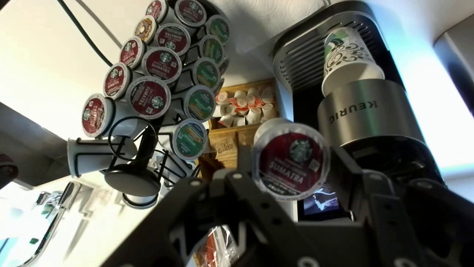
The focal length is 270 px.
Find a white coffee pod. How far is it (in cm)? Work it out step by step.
Location: (293, 162)
Endpoints: (252, 153), (329, 172)
Apparent span = √((329 − 252)² + (172 − 153)²) = 79 px
Real span ≈ 4.5 cm
Distance = focal length × real span / apparent span = 270 × 4.5 / 79 = 15.4 cm
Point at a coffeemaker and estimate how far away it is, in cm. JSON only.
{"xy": [370, 111], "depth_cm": 30.5}
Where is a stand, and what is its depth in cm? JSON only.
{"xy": [133, 180], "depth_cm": 31.5}
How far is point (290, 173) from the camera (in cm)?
15.6
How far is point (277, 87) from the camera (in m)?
0.591
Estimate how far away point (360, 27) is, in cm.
45.5
